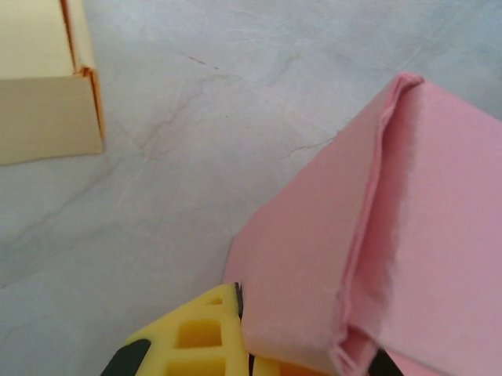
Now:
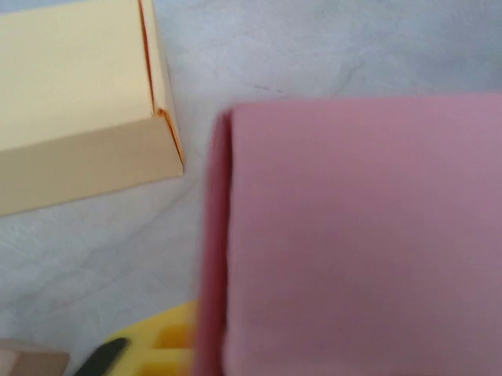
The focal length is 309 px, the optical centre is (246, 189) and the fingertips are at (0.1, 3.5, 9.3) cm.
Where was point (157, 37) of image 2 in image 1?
out of view
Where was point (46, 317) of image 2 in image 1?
out of view
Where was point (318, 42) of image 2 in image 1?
[256, 23]
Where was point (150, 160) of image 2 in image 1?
[62, 130]
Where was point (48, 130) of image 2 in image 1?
out of view
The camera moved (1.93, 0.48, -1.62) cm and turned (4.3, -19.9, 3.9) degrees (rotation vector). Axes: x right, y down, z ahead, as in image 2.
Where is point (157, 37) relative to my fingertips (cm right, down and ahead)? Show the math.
In image 1: out of view, so can't triangulate
Depth ≈ 16.0 cm
Right of the camera = (x - centre x) · depth / focal length = (157 - 246) · 16.0 / 309 = -4.6 cm
Down from the camera = (y - centre y) · depth / focal length = (37 - 189) · 16.0 / 309 = -7.9 cm
From the fingertips = (right, down, depth) - fingertips = (-4.6, -7.9, 16.0) - (0.1, 3.5, 9.3) = (-4.7, -11.4, 6.7) cm
Would the fingertips close on that exact spot? no
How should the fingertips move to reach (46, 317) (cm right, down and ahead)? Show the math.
In image 1: out of view, so can't triangulate
Depth ≈ 13.0 cm
Right of the camera = (x - centre x) · depth / focal length = (46 - 246) · 13.0 / 309 = -8.4 cm
Down from the camera = (y - centre y) · depth / focal length = (317 - 189) · 13.0 / 309 = 5.4 cm
From the fingertips = (right, down, depth) - fingertips = (-8.4, 5.4, 13.0) - (0.1, 3.5, 9.3) = (-8.5, 1.9, 3.7) cm
Would the fingertips close on that exact spot? no
